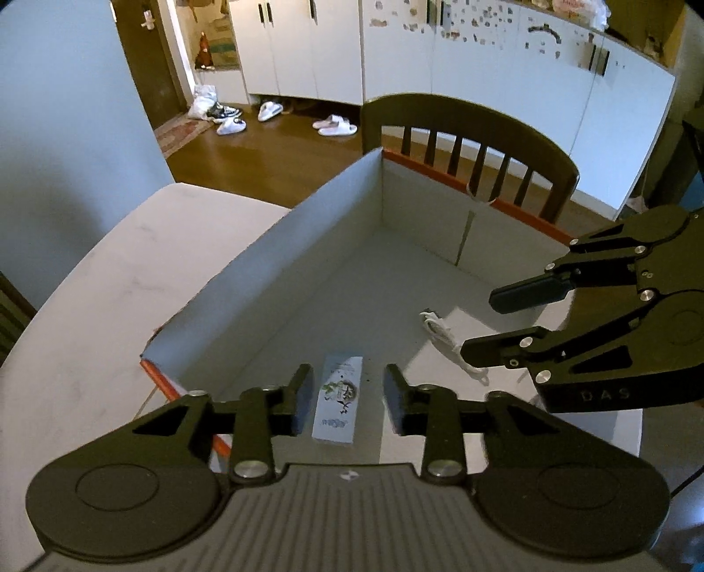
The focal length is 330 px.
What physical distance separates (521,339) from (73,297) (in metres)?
0.529

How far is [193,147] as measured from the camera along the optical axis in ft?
6.683

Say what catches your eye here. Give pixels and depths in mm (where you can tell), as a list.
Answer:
- dark wooden chair (466, 131): 559 mm
- coiled white cable (445, 339)
- flat white packet (337, 403): 239 mm
- open cardboard box (281, 246): 258 mm
- pale table (88, 281): 370 mm

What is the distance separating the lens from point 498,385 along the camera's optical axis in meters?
0.267

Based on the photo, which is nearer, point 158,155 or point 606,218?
point 158,155

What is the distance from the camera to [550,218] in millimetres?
546

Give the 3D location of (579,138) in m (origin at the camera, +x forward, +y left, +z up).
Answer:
(1.249, -1.188, 0.796)

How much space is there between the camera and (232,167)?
1.813 meters

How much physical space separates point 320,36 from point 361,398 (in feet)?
6.624

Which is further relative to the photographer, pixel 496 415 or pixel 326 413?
pixel 326 413

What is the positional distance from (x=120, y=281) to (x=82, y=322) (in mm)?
80

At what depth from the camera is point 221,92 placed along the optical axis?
220.5 centimetres

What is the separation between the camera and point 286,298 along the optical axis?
29.6cm

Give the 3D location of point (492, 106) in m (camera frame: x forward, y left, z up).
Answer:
(1.395, -0.745, 0.970)

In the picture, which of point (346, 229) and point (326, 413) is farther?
point (346, 229)

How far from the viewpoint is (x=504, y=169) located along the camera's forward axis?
584mm

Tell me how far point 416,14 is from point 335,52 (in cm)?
56.7

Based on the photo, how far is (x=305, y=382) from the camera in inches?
4.92
